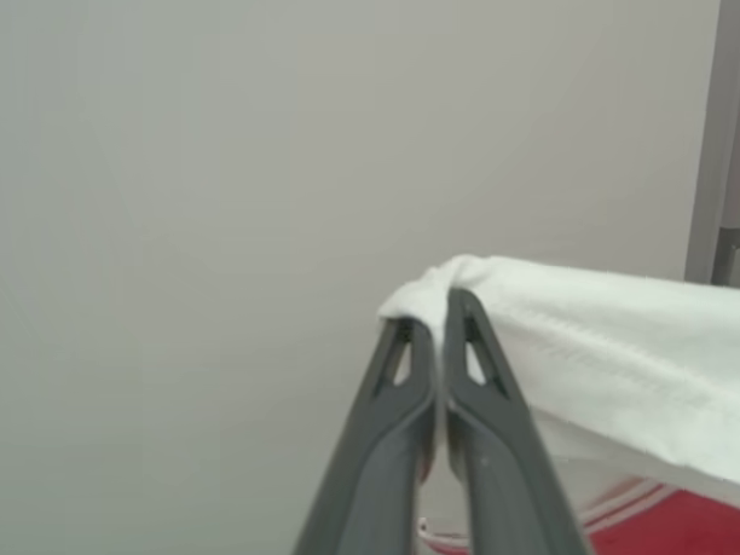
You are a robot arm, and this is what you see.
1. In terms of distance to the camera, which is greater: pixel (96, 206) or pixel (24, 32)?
Pixel (96, 206).
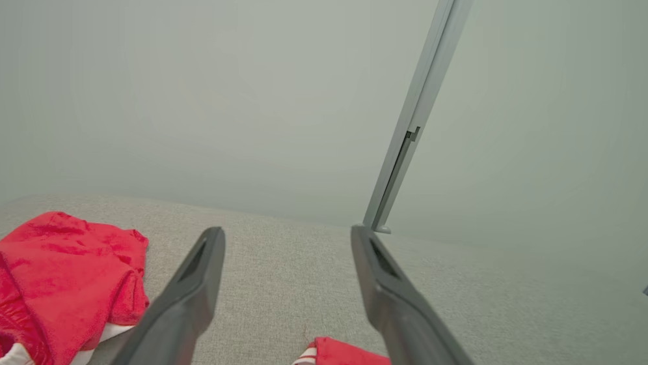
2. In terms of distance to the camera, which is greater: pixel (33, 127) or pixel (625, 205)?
Pixel (625, 205).
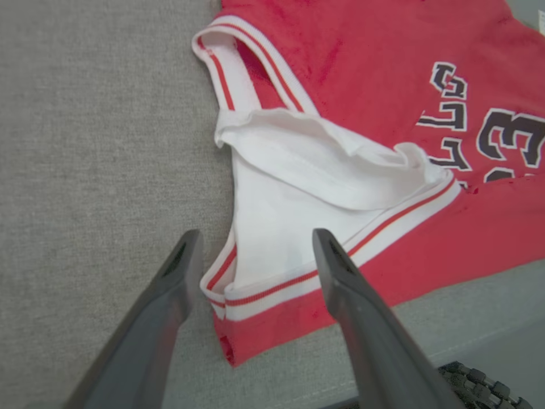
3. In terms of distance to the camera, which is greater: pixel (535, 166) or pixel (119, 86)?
Pixel (535, 166).
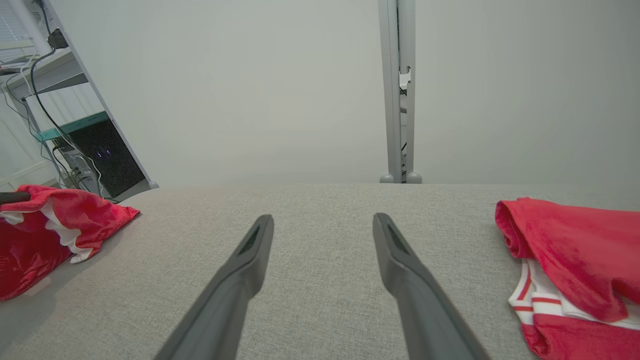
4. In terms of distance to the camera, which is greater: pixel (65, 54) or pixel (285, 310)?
Pixel (65, 54).
